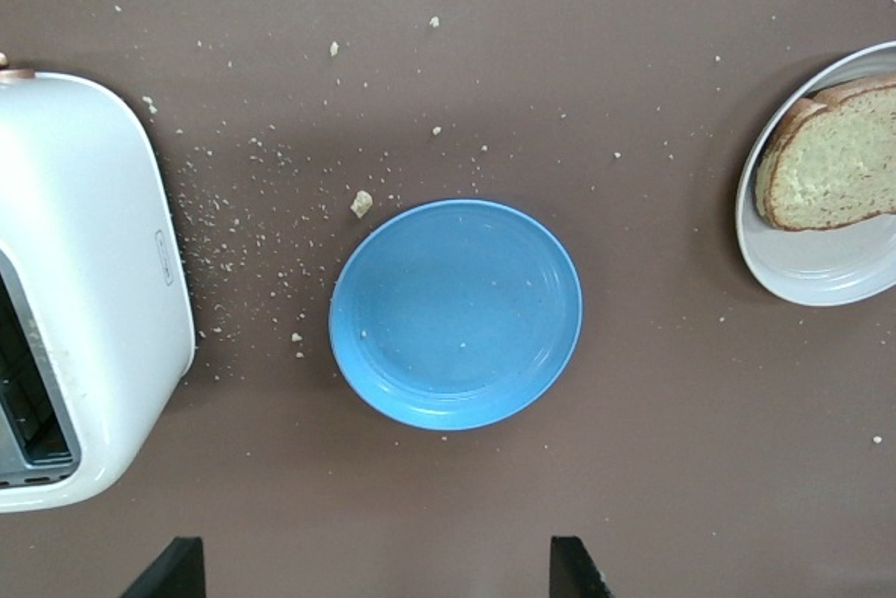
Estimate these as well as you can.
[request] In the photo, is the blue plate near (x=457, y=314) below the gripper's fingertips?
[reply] No
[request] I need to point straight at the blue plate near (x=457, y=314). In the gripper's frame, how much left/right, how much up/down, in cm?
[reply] 4.3 cm to the right; 4.6 cm up
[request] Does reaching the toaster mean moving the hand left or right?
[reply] Left
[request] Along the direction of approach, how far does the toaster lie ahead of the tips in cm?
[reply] ~12.2 cm
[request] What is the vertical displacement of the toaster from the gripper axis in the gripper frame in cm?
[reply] 8.4 cm up
